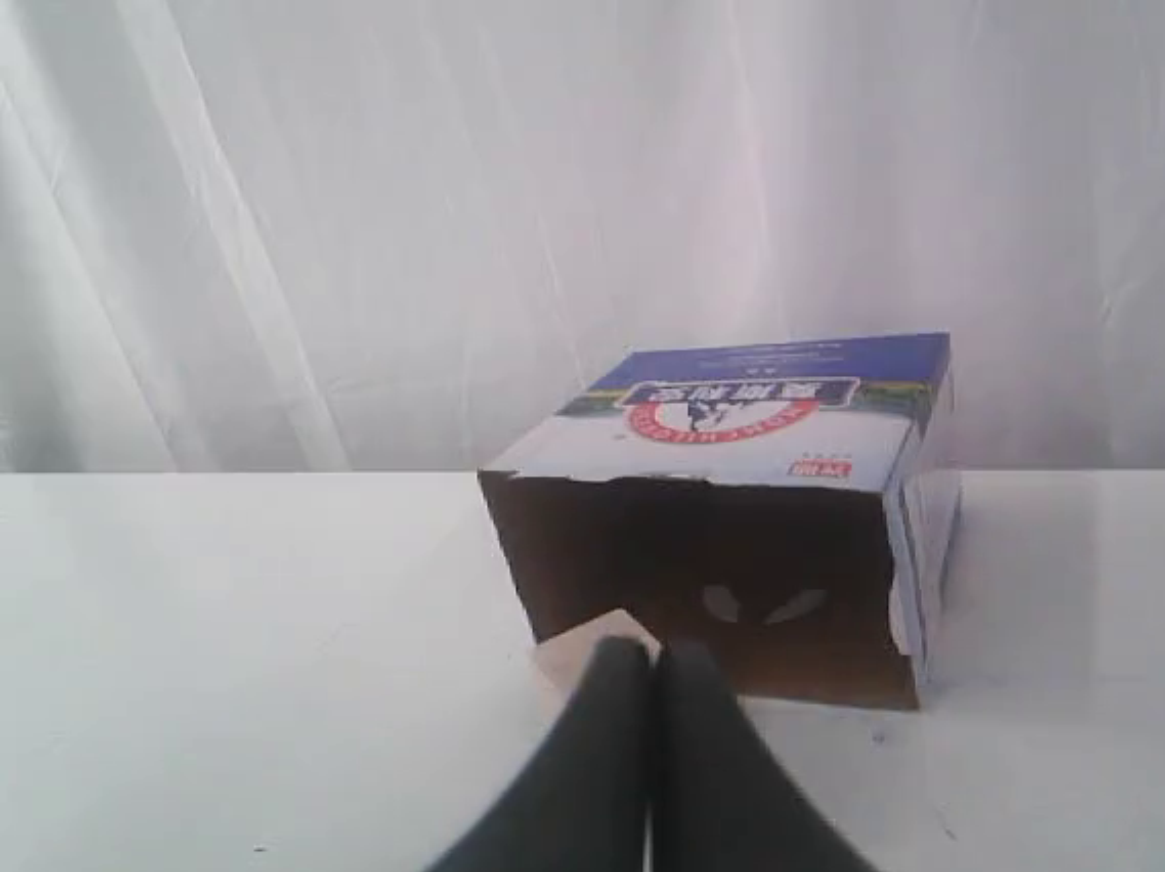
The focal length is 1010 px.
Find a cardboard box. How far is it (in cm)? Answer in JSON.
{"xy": [758, 496], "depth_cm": 51.2}
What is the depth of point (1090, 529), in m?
0.661
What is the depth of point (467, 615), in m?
0.718
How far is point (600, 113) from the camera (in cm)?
82.4
